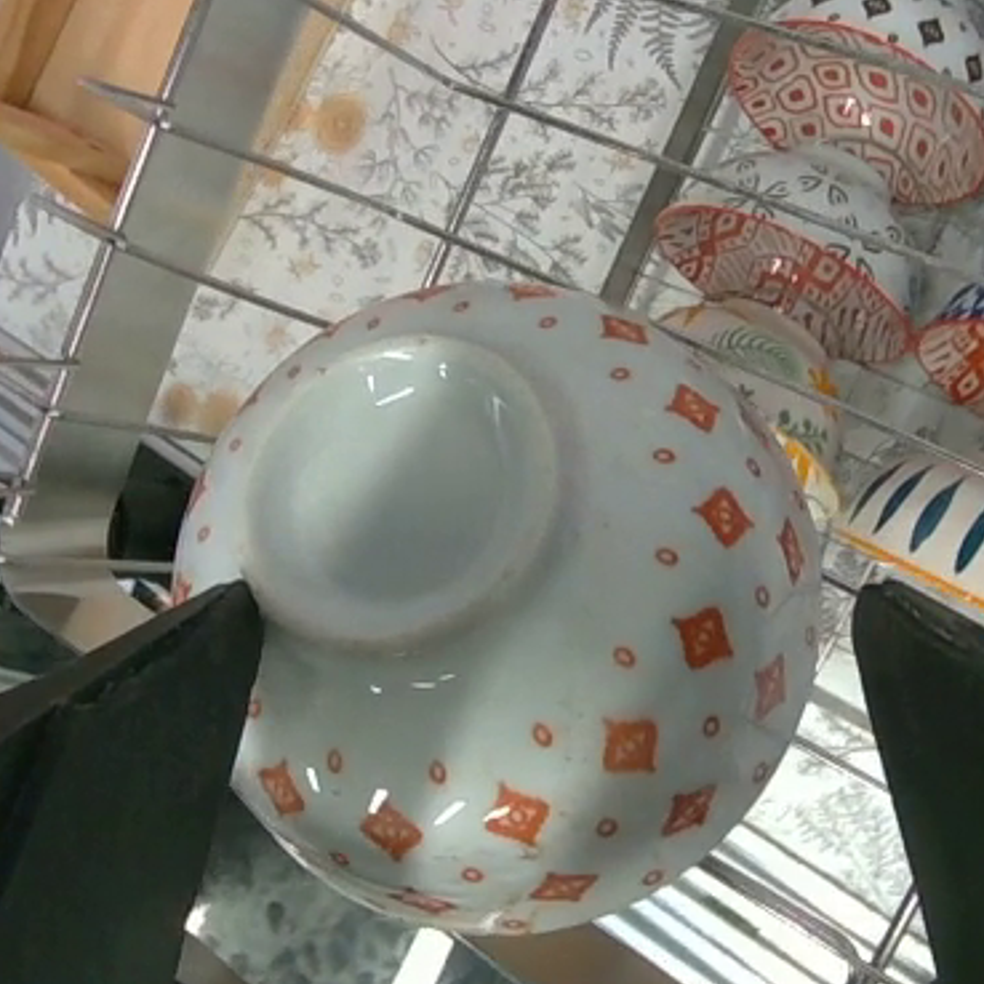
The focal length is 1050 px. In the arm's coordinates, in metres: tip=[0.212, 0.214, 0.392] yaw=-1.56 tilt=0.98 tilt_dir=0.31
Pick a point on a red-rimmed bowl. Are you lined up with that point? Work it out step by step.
Red-rimmed bowl: pixel (809, 94)
Going straight down, the gripper lands at: (556, 569)
Gap right in the picture ≈ -0.017 m (as if seen from straight overhead; perspective puts the point's pixel right of the landing spot)
Gap up in the picture ≈ 0.171 m
Picture right, in the arm's axes = (cos(yaw), sin(yaw)) = (cos(-1.56), sin(-1.56)) = (0.011, -1.000)
Picture up, in the arm's axes = (-sin(yaw), cos(yaw)) = (1.000, 0.011)
Move = gap right × picture right + gap up × picture up = -0.017 × (0.011, -1.000) + 0.171 × (1.000, 0.011) = (0.171, 0.019) m
New position = tip + move = (0.212, 0.214) + (0.171, 0.019) = (0.383, 0.233) m
Distance to move = √(0.171² + 0.019²) = 0.172 m
Lined up (within 0.02 m)? 0.172 ≥ 0.02, so no
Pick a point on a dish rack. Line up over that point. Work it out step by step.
Dish rack: pixel (81, 401)
Going straight down, the gripper lands at: (556, 569)
Gap right in the picture ≈ -0.127 m
Gap up in the picture ≈ 0.031 m
Picture right, in the arm's axes = (cos(yaw), sin(yaw)) = (cos(-1.56), sin(-1.56)) = (0.011, -1.000)
Picture up, in the arm's axes = (-sin(yaw), cos(yaw)) = (1.000, 0.011)
Move = gap right × picture right + gap up × picture up = -0.127 × (0.011, -1.000) + 0.031 × (1.000, 0.011) = (0.030, 0.127) m
New position = tip + move = (0.212, 0.214) + (0.030, 0.127) = (0.242, 0.341) m
Distance to move = √(0.030² + 0.127²) = 0.130 m
Lined up before moving (within 0.02 m)? 0.130 ≥ 0.02, so no
